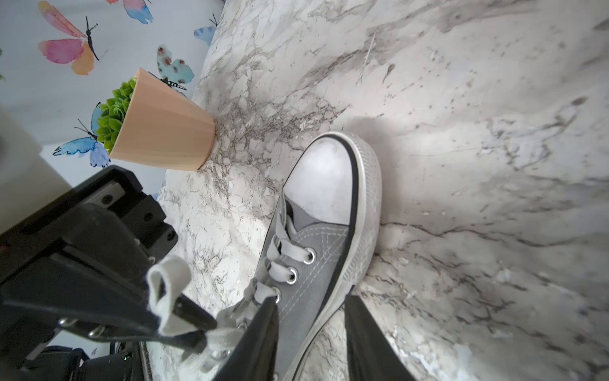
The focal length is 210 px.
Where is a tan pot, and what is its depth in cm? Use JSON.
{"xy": [165, 132], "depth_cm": 31.9}
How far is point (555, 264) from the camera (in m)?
0.094
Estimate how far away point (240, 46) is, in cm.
41.2
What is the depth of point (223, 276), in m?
0.266
